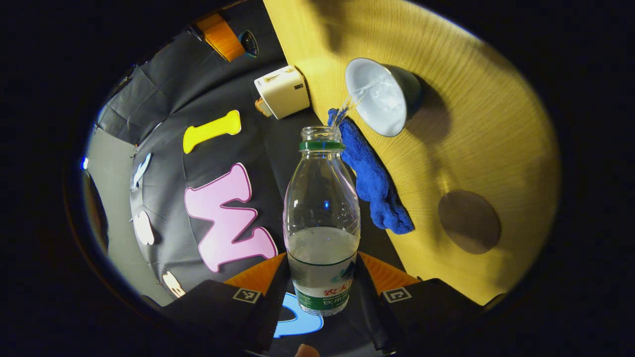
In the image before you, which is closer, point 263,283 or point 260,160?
point 263,283

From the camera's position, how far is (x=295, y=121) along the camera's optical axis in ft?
1.84

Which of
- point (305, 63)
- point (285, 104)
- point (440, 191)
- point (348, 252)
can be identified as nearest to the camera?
point (348, 252)

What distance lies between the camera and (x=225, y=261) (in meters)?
0.37

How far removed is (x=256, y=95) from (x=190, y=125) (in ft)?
1.19

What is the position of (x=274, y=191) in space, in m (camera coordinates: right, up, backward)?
(-0.138, -0.032, -0.460)

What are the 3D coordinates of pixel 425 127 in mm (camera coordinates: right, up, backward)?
(93, 55, -112)

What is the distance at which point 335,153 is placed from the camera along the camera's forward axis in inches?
4.05

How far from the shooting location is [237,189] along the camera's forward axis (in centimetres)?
44.7

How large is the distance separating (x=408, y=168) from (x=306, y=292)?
7.58 inches

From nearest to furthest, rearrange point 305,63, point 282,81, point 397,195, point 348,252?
point 348,252
point 397,195
point 305,63
point 282,81

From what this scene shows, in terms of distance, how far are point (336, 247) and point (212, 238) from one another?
485 millimetres

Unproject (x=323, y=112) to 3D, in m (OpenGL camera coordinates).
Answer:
(0.006, 0.256, -0.482)

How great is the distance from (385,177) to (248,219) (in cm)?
38.1

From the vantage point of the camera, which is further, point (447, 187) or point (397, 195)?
point (397, 195)

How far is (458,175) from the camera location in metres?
0.10

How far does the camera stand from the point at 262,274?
0.298 ft

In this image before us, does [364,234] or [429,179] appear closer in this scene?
[429,179]

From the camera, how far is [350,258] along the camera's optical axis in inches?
4.01

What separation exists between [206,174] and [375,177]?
21.30 inches

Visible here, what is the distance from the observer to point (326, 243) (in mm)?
95

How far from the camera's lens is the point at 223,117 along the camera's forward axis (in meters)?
0.54
